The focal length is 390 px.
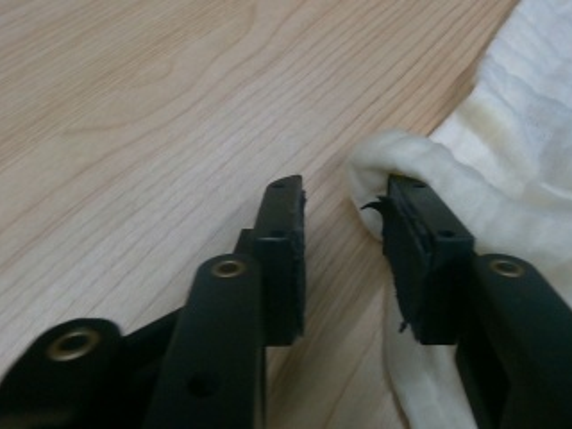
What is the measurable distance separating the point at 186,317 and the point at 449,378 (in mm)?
63

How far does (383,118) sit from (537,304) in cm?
8.2

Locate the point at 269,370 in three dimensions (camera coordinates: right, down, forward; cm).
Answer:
(-0.4, 4.0, 9.9)

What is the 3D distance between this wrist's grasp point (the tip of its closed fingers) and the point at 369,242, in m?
0.005

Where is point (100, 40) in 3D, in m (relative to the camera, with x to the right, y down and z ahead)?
(-0.061, -0.058, 0.132)

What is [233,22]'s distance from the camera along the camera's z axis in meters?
0.14

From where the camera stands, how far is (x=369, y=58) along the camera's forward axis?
135 mm

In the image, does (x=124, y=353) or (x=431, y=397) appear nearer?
(x=124, y=353)

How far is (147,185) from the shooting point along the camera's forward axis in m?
0.12

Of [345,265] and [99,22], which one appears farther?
[99,22]

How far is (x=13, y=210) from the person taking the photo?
0.367ft

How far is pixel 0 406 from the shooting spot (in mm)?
51

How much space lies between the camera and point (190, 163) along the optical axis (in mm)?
118

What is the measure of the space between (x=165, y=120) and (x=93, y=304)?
0.188 feet

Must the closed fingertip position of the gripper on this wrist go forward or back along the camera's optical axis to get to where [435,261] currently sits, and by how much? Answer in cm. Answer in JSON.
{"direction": "back", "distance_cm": 4.0}

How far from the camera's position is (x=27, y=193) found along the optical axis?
114mm

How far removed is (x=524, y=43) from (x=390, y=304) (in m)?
0.12

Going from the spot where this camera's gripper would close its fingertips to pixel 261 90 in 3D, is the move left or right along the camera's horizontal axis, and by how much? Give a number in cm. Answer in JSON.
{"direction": "left", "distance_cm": 2.7}

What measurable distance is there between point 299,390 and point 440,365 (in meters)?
0.04

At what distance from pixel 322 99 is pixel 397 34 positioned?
42 millimetres

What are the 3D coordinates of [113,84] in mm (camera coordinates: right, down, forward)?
(-54, -41, 127)

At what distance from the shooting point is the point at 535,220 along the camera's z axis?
0.10 m

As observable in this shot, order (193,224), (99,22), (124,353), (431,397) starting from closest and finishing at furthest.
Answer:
(124,353)
(431,397)
(193,224)
(99,22)

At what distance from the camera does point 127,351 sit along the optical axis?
6.5 centimetres

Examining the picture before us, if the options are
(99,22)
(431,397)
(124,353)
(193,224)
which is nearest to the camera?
(124,353)

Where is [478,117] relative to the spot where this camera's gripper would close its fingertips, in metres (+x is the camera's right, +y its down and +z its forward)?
(0.041, -0.037, 0.006)

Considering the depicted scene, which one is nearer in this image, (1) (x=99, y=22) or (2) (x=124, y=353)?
(2) (x=124, y=353)
